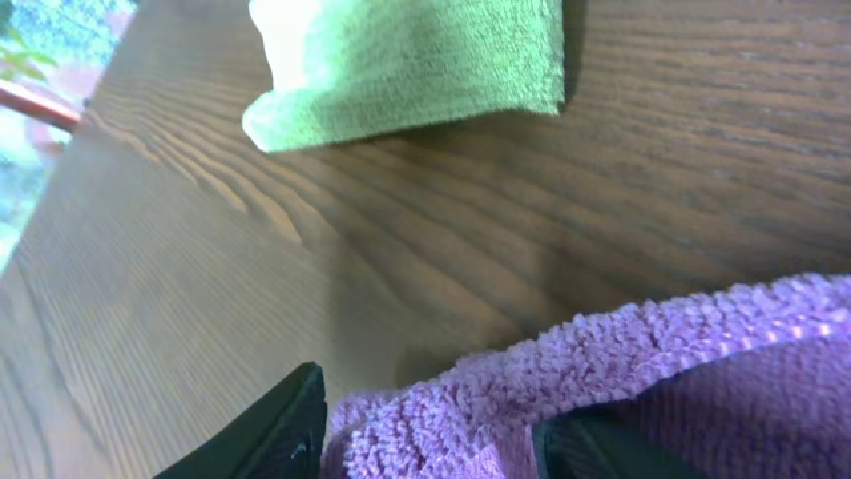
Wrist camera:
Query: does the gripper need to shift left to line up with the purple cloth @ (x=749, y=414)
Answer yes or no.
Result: no
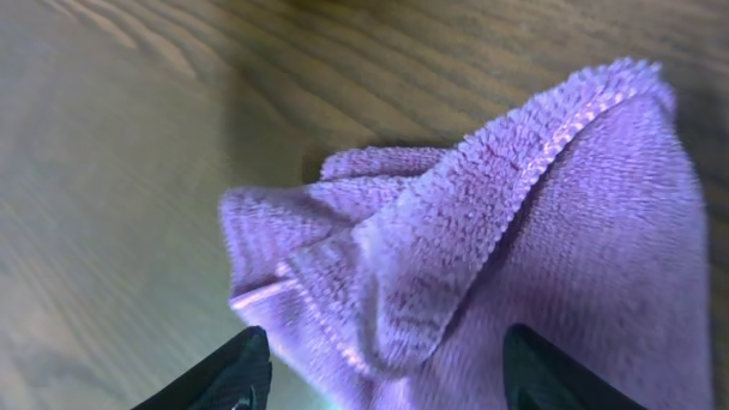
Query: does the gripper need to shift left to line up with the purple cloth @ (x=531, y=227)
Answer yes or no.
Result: no
